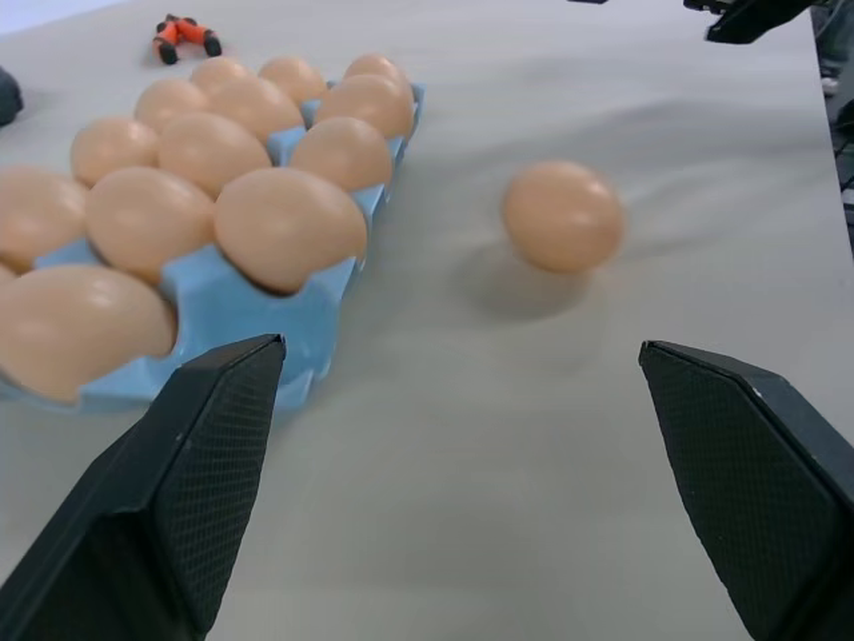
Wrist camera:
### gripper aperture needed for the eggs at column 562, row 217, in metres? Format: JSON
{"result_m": 0.040}

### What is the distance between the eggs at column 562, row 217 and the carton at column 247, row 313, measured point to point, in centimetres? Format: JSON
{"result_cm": 10.0}

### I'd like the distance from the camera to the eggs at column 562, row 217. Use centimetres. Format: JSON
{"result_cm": 16.7}

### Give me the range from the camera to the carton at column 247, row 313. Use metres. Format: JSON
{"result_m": 0.147}

